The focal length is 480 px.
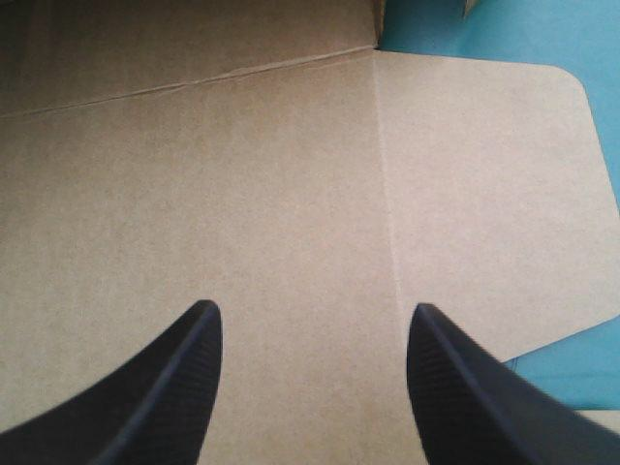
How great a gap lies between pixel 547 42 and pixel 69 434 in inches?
10.40

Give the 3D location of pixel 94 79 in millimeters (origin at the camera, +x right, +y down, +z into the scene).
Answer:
(-138, -84, 310)

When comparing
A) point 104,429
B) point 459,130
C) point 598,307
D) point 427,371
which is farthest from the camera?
point 459,130

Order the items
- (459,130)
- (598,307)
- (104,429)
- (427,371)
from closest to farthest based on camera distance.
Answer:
1. (104,429)
2. (427,371)
3. (598,307)
4. (459,130)

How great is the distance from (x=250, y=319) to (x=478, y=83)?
16.7 cm

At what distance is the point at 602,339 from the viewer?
0.659ft

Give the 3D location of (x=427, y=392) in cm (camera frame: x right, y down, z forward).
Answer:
(2.6, 3.9, 10.4)

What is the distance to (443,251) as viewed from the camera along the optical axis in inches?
8.93

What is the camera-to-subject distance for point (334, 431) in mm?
214

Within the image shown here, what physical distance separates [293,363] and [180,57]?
19.6 centimetres

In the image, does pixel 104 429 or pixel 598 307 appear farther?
pixel 598 307

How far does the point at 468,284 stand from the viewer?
22.0 cm

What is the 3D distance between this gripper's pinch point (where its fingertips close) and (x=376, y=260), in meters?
0.116

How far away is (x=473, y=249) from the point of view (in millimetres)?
224

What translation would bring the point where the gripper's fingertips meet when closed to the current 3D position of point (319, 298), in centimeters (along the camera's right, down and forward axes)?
(0.4, 1.1, 11.2)

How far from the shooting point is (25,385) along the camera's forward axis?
0.257m

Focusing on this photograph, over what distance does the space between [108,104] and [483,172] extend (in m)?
0.227

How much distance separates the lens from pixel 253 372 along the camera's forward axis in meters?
0.231

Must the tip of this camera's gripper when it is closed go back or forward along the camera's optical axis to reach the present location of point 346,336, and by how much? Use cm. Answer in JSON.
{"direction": "forward", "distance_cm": 10.3}

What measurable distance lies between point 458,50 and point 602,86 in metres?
0.071

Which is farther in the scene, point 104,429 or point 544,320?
point 544,320

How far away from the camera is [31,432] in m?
0.065

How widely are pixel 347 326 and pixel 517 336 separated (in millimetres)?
74

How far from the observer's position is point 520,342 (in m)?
0.208

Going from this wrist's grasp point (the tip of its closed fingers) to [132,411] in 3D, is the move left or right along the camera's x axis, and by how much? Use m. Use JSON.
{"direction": "left", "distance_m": 0.028}

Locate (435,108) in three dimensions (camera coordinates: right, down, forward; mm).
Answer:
(66, -53, 250)

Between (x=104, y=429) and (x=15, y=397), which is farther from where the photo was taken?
(x=15, y=397)
